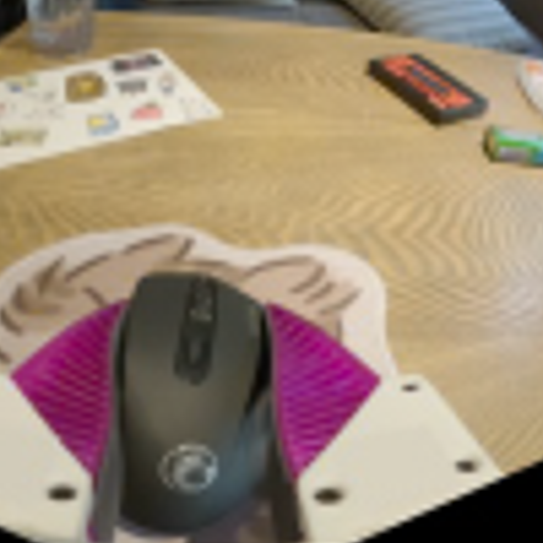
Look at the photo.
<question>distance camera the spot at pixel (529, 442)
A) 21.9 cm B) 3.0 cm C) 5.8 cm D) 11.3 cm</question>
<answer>A</answer>
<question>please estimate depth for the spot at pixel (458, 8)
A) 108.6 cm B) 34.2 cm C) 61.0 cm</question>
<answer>A</answer>
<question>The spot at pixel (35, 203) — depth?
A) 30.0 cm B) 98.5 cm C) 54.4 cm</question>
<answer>A</answer>
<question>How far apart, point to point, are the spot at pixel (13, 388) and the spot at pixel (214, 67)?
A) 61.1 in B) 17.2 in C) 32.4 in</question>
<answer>B</answer>
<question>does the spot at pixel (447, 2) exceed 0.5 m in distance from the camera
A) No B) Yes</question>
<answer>B</answer>
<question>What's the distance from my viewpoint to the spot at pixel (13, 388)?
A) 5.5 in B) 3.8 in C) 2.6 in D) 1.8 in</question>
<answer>B</answer>
